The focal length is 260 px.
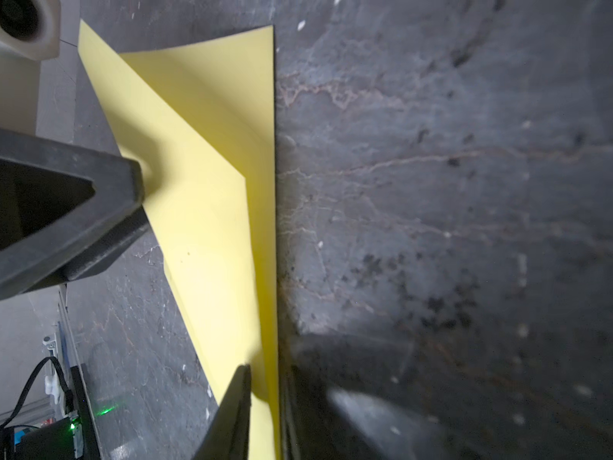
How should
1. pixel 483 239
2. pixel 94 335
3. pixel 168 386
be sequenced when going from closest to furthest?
pixel 483 239
pixel 168 386
pixel 94 335

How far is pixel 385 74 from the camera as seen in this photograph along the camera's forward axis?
77mm

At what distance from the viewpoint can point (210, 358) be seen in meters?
0.122

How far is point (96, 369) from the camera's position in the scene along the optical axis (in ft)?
0.941

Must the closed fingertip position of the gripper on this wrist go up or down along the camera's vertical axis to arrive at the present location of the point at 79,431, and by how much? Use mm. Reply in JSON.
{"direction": "down", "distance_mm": 195}

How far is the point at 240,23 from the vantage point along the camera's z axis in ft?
0.360

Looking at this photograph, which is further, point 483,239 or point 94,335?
point 94,335

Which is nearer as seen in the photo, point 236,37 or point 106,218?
point 106,218

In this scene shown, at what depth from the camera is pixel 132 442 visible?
20.7 cm

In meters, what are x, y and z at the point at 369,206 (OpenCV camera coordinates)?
(0.018, -0.006, 0.080)

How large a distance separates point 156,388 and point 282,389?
137 mm

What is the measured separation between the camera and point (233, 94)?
0.103m

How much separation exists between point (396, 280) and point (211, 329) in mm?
85

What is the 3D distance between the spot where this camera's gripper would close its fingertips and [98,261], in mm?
94

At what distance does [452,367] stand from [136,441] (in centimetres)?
26.1

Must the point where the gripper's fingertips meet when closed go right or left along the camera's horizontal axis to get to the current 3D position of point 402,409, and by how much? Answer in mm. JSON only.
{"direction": "right", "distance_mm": 41}

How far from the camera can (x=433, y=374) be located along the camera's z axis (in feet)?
0.232

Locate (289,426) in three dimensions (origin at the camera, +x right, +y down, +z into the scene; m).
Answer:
(-0.006, 0.056, 0.078)

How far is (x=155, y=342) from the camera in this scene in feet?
0.572

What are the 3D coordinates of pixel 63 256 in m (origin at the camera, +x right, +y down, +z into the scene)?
(-0.090, 0.009, 0.083)

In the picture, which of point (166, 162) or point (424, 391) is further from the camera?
point (166, 162)

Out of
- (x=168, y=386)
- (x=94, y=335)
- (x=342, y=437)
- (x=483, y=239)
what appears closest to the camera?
(x=483, y=239)

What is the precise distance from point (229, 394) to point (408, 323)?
5.5cm

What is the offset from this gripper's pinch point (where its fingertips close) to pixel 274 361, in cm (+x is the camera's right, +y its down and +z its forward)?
(0.3, -0.3, 0.6)

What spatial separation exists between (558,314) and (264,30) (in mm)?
119

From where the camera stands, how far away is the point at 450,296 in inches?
2.69

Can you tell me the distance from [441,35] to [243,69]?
6.9 cm
